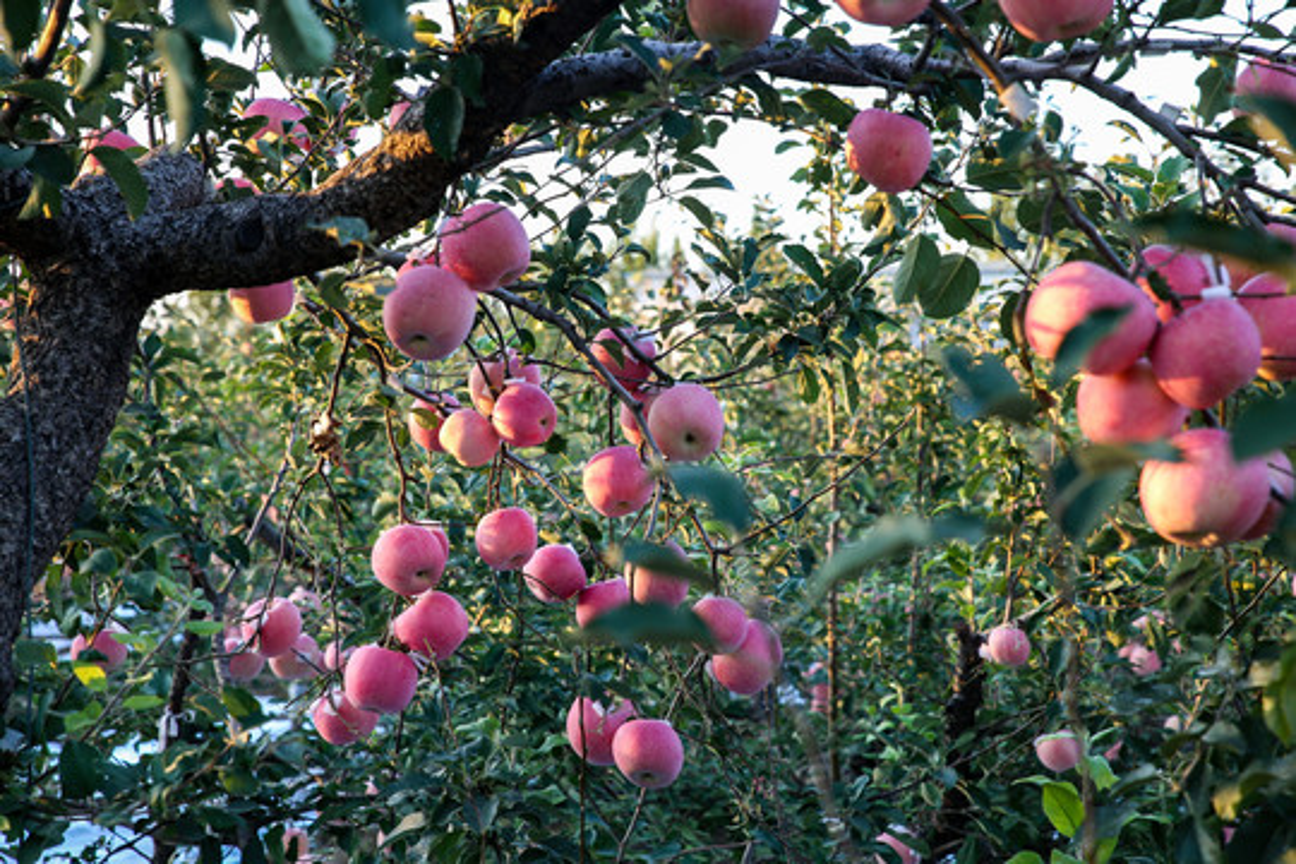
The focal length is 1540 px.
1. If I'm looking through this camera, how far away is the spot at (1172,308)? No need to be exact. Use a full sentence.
Seen from the camera, the spot at (1172,308) lies at a depth of 41 in.
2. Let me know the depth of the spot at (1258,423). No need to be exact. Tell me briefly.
The spot at (1258,423) is at a depth of 29 in.
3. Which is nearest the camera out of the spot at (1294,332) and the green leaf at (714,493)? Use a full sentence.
Looking at the spot at (1294,332) and the green leaf at (714,493), what sits nearer the lens is the green leaf at (714,493).
